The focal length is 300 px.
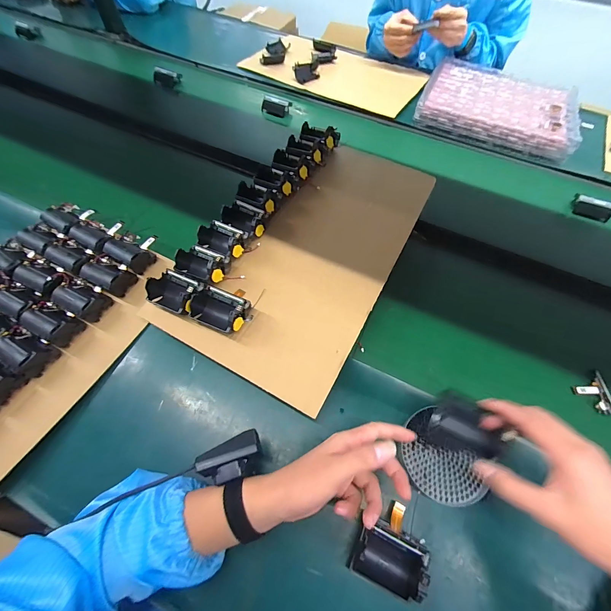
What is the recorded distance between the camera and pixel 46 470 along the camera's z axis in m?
0.401

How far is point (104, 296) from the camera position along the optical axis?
499 mm

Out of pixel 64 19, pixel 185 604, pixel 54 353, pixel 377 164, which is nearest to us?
pixel 185 604

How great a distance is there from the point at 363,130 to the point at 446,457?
76.0 cm

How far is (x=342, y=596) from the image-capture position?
364 mm

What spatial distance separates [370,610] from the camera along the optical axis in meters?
0.354

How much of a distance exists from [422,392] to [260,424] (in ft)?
0.763

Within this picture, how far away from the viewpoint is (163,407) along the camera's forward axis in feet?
1.437

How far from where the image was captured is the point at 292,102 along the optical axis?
0.797 m

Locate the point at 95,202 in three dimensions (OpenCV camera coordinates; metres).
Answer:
(-0.411, -0.200, 0.593)

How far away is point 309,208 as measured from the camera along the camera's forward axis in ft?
1.823

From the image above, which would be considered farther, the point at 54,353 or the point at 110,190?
the point at 110,190

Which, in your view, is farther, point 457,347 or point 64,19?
point 64,19

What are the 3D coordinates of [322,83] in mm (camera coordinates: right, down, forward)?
(48, -614, 838)

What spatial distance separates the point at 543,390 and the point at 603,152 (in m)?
0.686

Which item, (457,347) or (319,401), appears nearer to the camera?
(319,401)

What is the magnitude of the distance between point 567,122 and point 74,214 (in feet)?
3.582

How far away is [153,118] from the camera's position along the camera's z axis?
30.18 inches

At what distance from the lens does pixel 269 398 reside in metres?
0.434

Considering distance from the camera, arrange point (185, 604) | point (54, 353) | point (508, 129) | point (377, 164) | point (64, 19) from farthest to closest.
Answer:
point (64, 19) → point (508, 129) → point (377, 164) → point (54, 353) → point (185, 604)

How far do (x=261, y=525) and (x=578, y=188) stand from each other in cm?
95.2

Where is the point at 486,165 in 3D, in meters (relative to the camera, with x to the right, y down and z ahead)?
(0.447, -0.345, 0.748)

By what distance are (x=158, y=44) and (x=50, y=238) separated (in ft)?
3.303
